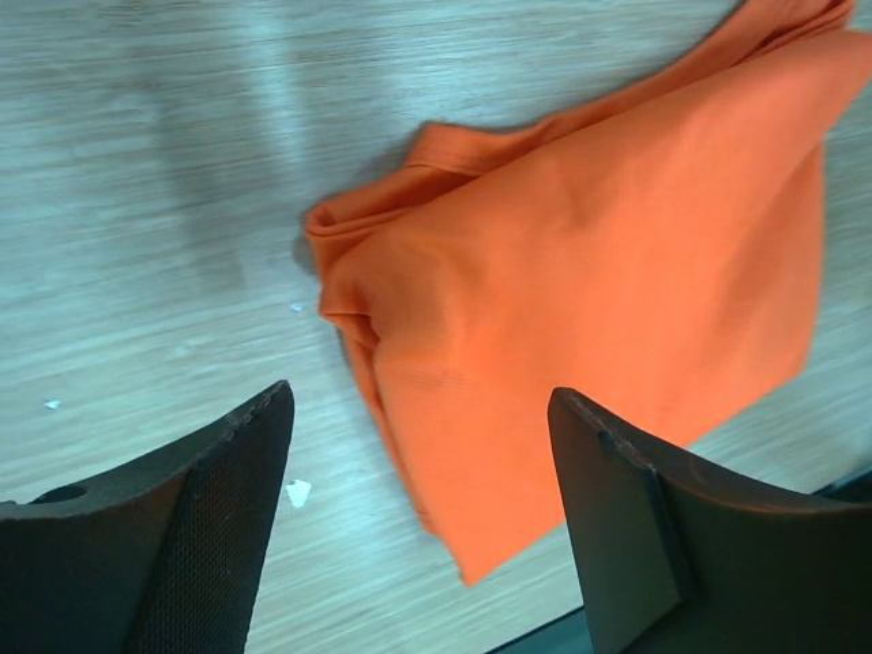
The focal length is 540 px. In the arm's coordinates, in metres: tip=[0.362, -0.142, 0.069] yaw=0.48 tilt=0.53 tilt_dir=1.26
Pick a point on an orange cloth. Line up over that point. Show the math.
Orange cloth: at (619, 251)
Where the gripper would land: (390, 343)
Gap right in the picture: about 0.089 m
Gap up in the picture: about 0.019 m
Picture right, in the arm's axes = (cos(yaw), sin(yaw)) = (cos(0.48), sin(0.48)) = (0.887, 0.462)
Picture up, in the arm's axes = (-sin(yaw), cos(yaw)) = (-0.462, 0.887)
Move = gap right * picture right + gap up * picture up = 0.089 * (0.887, 0.462) + 0.019 * (-0.462, 0.887) = (0.070, 0.058) m
New position = tip + move = (0.362, -0.142) + (0.070, 0.058) = (0.432, -0.084) m
Length of the move = sqrt(0.070^2 + 0.058^2) = 0.091 m
Already lined up (within 0.02 m)? 0.091 >= 0.02, so no
